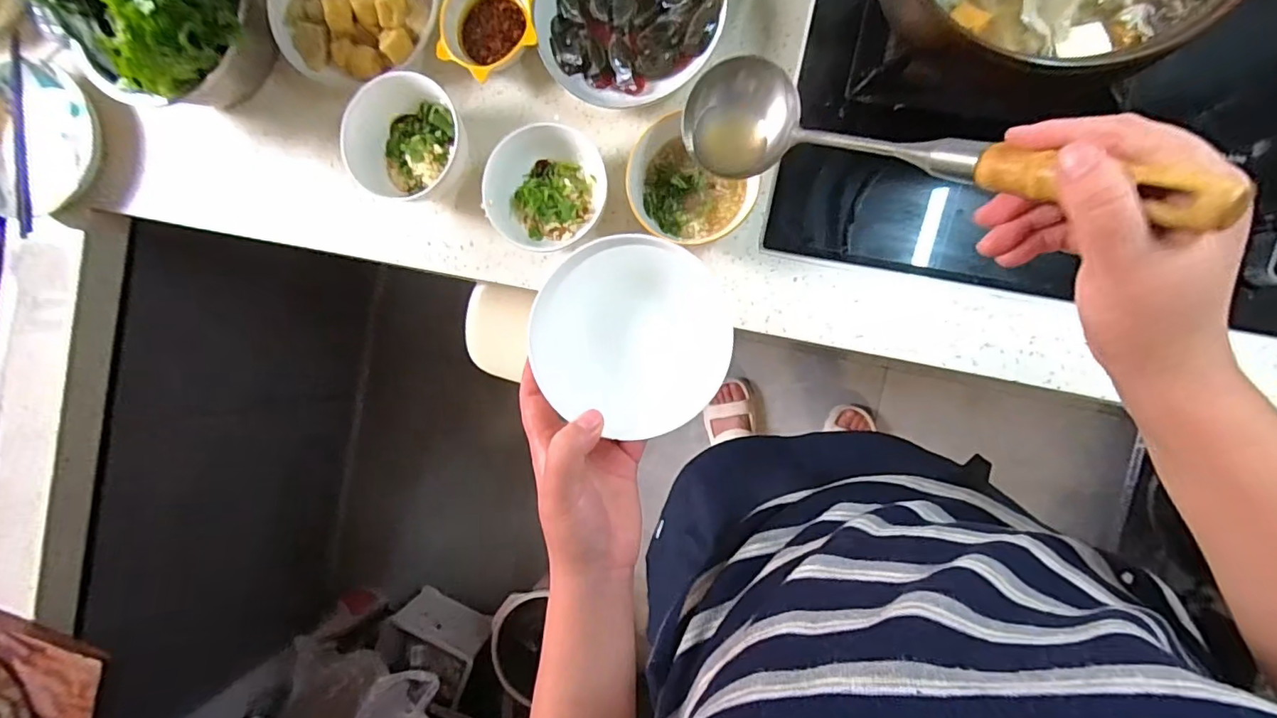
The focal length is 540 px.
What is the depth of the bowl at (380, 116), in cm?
59.3
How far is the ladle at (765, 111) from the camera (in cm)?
35.3
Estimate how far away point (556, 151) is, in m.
0.55
